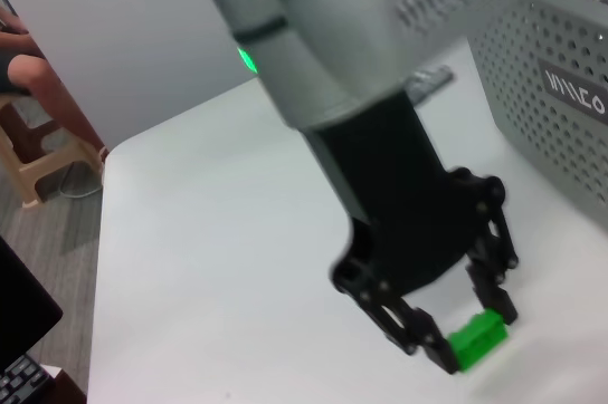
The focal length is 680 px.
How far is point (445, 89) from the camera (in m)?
0.57
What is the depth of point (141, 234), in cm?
57.8
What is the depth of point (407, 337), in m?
0.30
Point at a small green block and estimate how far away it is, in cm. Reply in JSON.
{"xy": [481, 338], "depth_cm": 32.1}
